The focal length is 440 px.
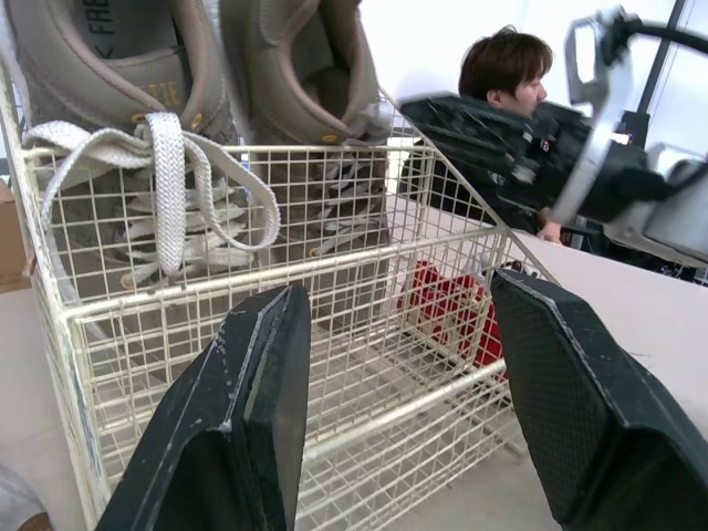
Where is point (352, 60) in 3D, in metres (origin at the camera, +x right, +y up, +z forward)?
(-0.002, 0.118, 0.256)

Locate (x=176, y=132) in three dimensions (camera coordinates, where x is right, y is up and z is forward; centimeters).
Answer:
(-7.6, 5.5, 18.5)

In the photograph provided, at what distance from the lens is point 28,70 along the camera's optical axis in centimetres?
19.0

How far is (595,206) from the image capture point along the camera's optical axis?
22.5cm

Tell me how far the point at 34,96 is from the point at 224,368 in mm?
199

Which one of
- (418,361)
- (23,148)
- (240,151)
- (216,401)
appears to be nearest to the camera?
(216,401)

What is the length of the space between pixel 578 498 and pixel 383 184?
0.27 m

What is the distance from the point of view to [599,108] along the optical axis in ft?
0.68

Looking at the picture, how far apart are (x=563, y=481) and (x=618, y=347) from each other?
22 millimetres

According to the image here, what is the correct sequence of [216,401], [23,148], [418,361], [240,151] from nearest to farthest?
[216,401], [23,148], [240,151], [418,361]

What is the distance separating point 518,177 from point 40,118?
9.05 inches

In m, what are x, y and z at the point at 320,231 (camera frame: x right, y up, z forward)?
(-0.025, 0.022, 0.309)

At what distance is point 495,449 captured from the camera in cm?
26.3

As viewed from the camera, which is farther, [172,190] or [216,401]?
[172,190]

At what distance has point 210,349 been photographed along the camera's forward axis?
67 mm

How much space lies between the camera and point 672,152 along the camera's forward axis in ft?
0.72

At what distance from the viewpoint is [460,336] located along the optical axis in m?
0.34

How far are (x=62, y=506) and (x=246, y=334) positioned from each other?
0.712ft

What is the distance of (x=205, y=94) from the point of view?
20.3 centimetres

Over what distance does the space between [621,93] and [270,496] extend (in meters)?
0.23

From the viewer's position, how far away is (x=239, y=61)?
0.25 m

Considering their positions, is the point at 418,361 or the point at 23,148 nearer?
the point at 23,148

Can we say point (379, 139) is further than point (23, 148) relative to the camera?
Yes
